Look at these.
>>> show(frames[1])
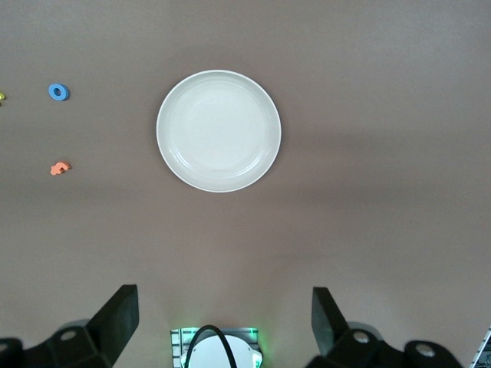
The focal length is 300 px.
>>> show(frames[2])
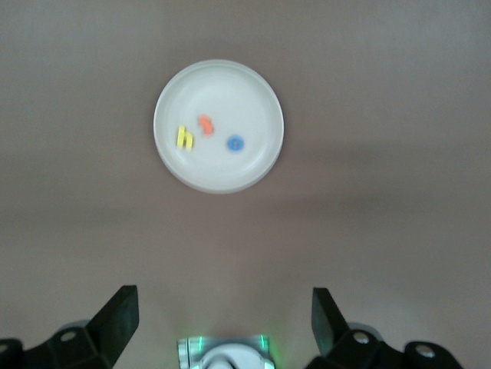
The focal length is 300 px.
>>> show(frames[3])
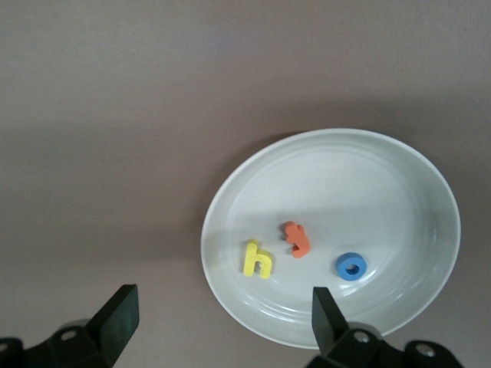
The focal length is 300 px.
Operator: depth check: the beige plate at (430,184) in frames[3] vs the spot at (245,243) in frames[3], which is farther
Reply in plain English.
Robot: Given the beige plate at (430,184) in frames[3] and the spot at (245,243) in frames[3], the farther one from the lens is the spot at (245,243) in frames[3].
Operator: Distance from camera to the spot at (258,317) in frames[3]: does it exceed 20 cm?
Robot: Yep
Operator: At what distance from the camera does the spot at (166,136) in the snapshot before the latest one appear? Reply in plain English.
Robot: Measured from the camera, the spot at (166,136) in the snapshot before the latest one is 46.0 cm away.
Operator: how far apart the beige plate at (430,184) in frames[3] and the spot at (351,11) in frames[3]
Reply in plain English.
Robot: From the beige plate at (430,184) in frames[3] to the spot at (351,11) in frames[3] it is 13.3 cm.
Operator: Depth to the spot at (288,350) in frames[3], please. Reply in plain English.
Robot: The distance between the lens and the spot at (288,350) in frames[3] is 30.2 cm.
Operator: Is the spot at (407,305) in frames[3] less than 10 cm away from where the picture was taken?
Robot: Nope
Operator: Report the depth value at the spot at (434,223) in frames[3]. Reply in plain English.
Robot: Judging by eye, the spot at (434,223) in frames[3] is 23.0 cm from the camera.
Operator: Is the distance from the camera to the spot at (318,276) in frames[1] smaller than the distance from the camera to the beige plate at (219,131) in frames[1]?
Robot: Nope
